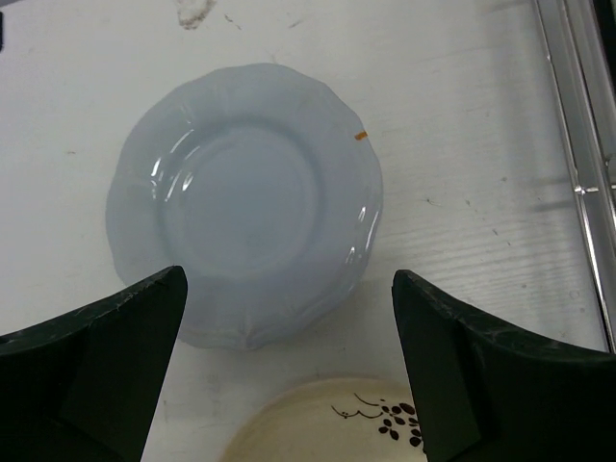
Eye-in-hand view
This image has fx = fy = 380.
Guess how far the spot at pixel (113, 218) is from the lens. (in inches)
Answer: Roughly 9.1 inches
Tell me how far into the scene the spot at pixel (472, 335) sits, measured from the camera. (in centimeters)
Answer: Roughly 8.1 centimeters
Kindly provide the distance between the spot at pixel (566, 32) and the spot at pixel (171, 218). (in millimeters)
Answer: Roughly 230 millimeters
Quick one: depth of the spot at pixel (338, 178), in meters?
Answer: Roughly 0.201 meters
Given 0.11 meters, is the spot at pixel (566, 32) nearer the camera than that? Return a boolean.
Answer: False
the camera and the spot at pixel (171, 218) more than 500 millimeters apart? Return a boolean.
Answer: False
